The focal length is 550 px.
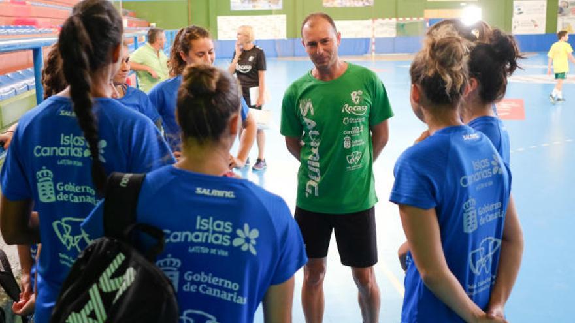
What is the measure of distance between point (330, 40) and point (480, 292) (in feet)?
5.79

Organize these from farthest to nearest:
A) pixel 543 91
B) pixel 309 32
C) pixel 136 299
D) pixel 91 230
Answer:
pixel 543 91
pixel 309 32
pixel 91 230
pixel 136 299

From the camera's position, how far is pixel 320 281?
3.20m

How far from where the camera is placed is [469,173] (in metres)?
1.69

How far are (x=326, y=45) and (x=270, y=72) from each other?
16.5m

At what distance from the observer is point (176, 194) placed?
1.41m

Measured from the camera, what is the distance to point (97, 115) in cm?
167

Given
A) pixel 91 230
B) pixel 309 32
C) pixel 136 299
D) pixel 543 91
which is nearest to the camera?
pixel 136 299

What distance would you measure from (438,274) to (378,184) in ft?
16.3

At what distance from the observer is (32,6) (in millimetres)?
8719

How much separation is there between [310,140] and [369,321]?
1.13m

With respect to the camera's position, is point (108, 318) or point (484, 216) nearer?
point (108, 318)

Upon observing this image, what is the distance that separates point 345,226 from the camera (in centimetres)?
314

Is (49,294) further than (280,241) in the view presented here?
Yes

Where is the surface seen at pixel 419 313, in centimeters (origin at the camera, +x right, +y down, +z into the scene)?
(43, 50, 180)

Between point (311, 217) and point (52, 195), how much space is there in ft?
5.61

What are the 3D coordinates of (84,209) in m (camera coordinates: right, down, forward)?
(-0.64, 0.15, 1.73)

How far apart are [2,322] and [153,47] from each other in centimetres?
611

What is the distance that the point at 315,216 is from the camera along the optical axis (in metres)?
3.17

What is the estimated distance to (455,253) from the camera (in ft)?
5.77

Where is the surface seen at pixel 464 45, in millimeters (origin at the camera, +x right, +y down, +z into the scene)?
(578, -379, 1798)

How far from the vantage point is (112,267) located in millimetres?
1326

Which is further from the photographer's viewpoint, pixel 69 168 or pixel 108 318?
pixel 69 168
